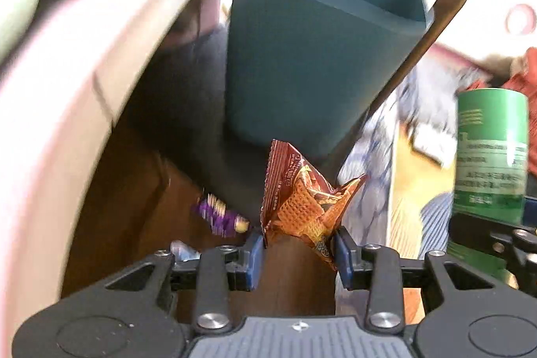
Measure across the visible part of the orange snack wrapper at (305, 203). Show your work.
Actual size: about 4.0 cm
Endpoints: (264, 188), (341, 217)
Size in the image = sqrt((341 - 264)^2 + (217 - 188)^2) = 82 px
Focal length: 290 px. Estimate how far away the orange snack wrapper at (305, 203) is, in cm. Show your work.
Distance = focal length * actual size / size in the image = 290 * 4.0 / 82 = 14.1 cm
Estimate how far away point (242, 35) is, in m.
0.270
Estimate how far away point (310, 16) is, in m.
0.229
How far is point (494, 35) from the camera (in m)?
0.571
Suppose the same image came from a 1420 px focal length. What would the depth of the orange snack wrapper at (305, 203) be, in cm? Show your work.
Distance = focal length * actual size / size in the image = 1420 * 4.0 / 82 = 69.3 cm
